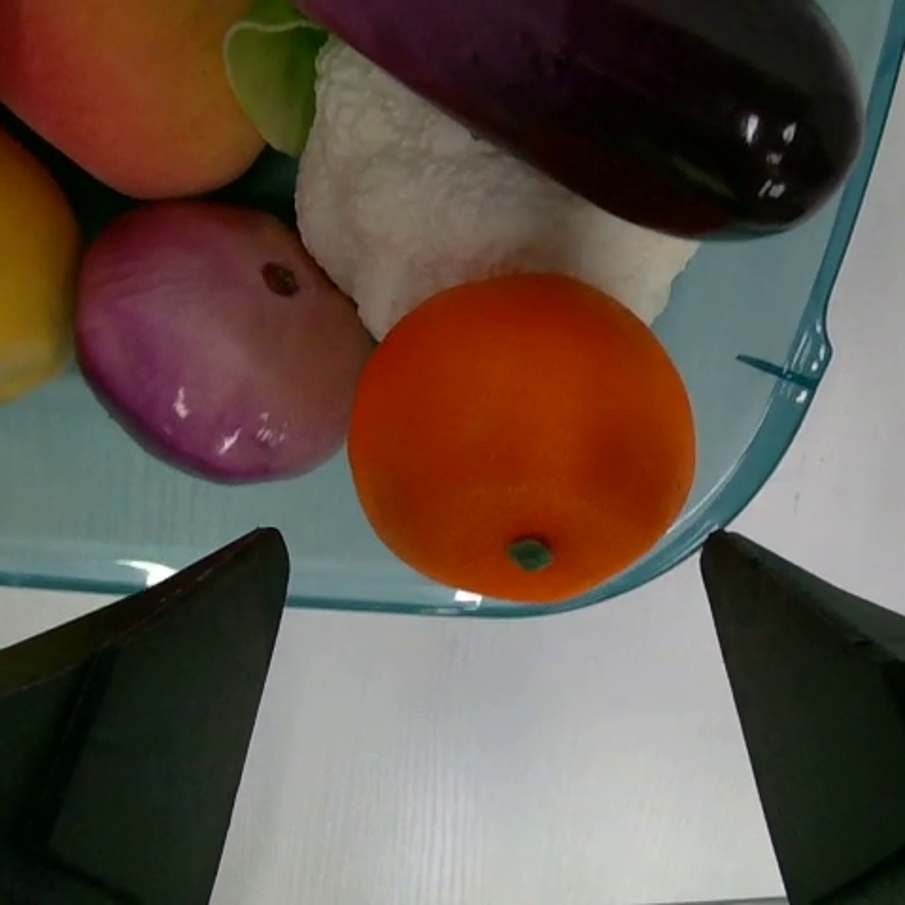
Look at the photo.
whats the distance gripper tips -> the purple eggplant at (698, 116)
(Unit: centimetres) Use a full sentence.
The purple eggplant at (698, 116) is located 8.7 centimetres from the end effector's fingertips.
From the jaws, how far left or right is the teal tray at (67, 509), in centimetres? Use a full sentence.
Relative to the jaws, the side-to-side position of the teal tray is 14.6 centimetres to the left.
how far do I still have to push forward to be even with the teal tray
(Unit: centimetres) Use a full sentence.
Projected onto the approach axis, the distance from the fingertips to the teal tray comes to 6.2 centimetres.
